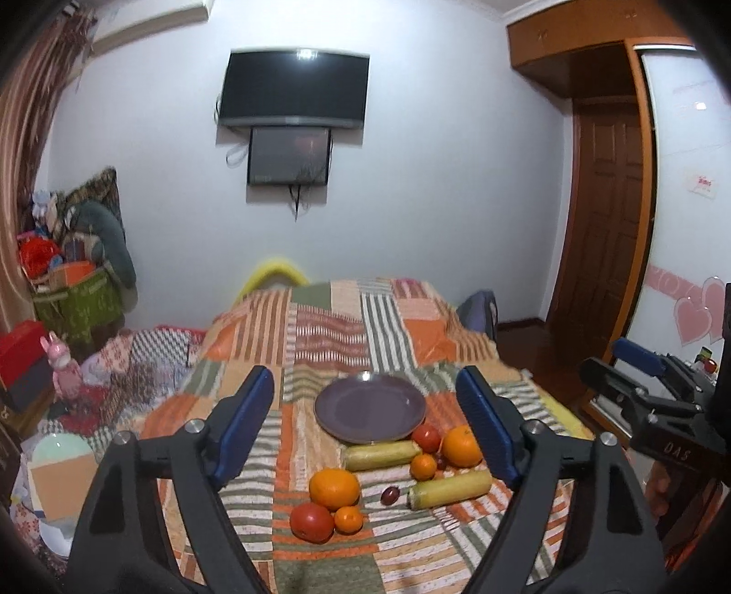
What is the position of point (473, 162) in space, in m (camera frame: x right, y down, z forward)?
(0.661, -0.819, 1.517)

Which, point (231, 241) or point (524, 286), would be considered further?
point (524, 286)

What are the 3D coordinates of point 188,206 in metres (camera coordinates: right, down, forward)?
(-0.909, -0.451, 1.177)

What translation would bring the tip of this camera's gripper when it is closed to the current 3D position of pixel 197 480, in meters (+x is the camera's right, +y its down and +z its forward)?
(-0.042, 0.011, -0.082)

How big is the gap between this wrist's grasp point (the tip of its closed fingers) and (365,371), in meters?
0.485

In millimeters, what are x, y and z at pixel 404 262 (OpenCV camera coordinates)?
(222, -189, 1620)

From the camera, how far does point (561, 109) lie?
60.49 inches

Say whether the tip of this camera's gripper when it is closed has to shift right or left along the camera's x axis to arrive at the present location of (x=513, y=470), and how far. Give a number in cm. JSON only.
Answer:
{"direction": "right", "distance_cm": 4.3}

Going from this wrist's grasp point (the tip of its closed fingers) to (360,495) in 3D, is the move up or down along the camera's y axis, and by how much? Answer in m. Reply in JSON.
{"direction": "down", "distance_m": 0.221}

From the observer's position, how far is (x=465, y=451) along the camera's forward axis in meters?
0.327

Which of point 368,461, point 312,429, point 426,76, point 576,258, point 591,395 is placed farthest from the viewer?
point 576,258

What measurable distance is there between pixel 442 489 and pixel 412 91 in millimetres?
1715

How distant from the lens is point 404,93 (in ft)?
4.142

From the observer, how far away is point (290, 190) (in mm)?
1310

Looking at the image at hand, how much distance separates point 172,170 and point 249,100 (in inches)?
20.65

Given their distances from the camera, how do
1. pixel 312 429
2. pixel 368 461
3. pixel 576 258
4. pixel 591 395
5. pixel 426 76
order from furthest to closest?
pixel 576 258 > pixel 426 76 > pixel 591 395 > pixel 312 429 > pixel 368 461

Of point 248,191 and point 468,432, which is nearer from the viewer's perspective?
point 468,432

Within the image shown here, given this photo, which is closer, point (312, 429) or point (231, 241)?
point (312, 429)

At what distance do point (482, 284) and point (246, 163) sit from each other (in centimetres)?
165.7

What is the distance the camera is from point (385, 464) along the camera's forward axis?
1.108 ft

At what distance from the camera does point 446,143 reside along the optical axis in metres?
1.431

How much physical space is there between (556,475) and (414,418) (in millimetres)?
413

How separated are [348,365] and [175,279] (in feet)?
4.039

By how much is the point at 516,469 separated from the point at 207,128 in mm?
1585

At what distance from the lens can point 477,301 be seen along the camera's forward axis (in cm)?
162.7

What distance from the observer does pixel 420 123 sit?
1.349 m

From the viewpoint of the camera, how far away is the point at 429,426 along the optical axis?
0.385 m
